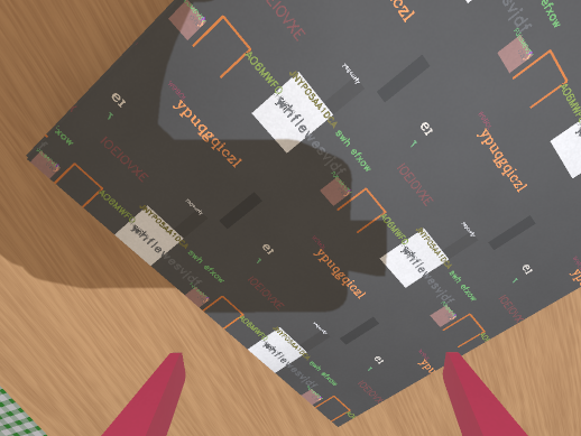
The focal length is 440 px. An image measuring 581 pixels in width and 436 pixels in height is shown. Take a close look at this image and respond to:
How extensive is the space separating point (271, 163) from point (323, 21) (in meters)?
0.043

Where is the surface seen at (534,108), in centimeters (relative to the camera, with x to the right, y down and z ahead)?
(7.2, -3.3, 12.7)

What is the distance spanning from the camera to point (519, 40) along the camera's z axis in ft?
0.392

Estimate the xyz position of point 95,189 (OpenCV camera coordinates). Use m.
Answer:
(-0.062, -0.009, 0.144)

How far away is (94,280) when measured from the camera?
176 millimetres

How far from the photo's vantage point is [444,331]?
0.162 m

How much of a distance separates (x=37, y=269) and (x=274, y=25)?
12.9 centimetres

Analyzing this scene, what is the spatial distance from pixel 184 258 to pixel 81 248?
0.046m

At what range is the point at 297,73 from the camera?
0.126m

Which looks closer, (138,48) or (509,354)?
(138,48)

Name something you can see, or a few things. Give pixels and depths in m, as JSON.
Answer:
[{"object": "book", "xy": [384, 152], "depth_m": 0.134}]

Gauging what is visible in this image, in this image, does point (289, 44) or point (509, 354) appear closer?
point (289, 44)

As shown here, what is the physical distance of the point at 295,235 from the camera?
0.484 feet

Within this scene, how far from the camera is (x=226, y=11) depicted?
12.0 cm

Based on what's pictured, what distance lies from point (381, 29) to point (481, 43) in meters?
0.028

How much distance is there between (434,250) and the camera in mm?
148

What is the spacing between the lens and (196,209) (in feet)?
0.475
